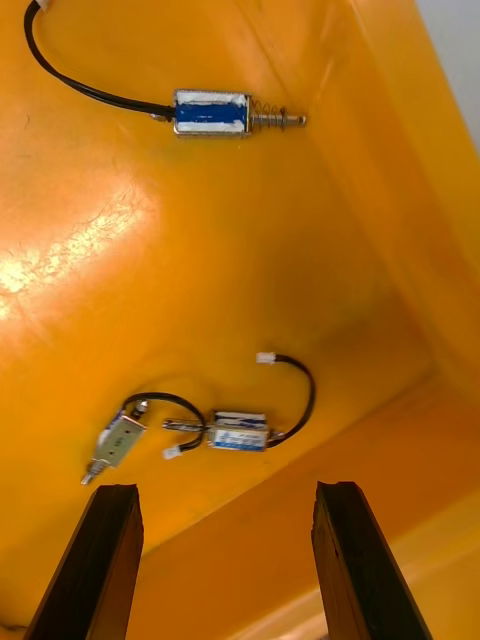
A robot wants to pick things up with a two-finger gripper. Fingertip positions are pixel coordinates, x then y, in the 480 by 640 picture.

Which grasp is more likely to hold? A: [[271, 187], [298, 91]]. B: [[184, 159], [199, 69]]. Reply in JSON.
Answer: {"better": "B", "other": "misses"}

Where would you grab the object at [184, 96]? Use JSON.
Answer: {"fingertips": [[150, 162], [156, 60]]}

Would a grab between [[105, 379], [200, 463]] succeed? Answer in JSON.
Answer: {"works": true}

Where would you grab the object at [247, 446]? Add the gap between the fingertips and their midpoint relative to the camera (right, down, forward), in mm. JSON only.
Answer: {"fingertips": [[140, 369], [177, 466]], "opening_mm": 61, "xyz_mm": [-36, 57, 201]}

